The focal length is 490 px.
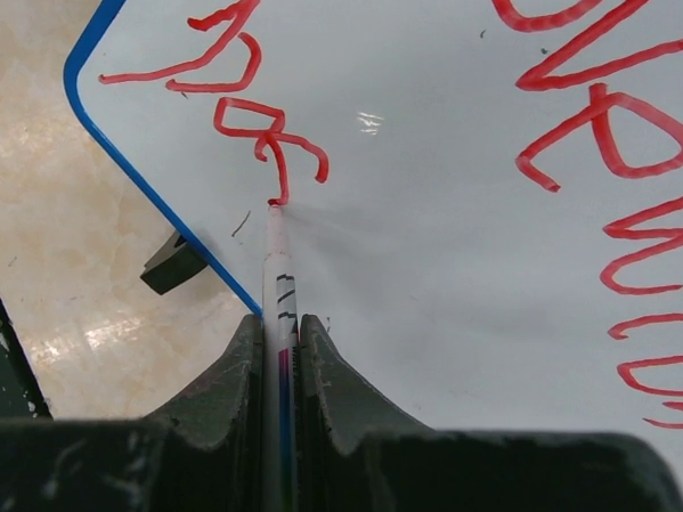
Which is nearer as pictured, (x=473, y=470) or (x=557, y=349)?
(x=473, y=470)

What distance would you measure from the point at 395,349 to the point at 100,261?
14.5 cm

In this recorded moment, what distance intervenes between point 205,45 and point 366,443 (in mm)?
146

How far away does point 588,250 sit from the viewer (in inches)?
5.87

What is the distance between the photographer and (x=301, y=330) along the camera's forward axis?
12.2 centimetres

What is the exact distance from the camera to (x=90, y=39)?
161 millimetres

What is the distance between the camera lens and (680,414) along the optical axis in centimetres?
17.3

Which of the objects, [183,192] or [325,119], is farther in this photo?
[183,192]

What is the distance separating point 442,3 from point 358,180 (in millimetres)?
58

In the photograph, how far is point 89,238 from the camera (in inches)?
8.90

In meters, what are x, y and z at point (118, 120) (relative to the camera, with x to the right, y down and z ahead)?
(-0.085, -0.052, 0.180)

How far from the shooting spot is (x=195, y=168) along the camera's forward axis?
0.183 metres

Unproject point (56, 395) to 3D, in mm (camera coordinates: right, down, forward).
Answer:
(-145, 71, 238)

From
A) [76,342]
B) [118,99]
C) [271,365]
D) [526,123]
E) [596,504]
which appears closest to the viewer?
[596,504]

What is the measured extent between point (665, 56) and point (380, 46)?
65 mm

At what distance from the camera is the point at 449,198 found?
0.155m

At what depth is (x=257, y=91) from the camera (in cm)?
15.4

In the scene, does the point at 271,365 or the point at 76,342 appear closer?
the point at 271,365

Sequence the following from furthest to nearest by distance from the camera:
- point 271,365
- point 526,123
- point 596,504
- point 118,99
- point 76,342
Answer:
point 76,342 > point 118,99 > point 526,123 > point 271,365 > point 596,504

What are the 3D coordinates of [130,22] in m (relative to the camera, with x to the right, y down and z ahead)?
(-0.068, -0.076, 0.153)

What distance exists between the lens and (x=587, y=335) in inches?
6.59

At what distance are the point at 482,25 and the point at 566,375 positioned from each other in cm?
12.3

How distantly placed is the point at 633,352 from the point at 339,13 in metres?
0.139
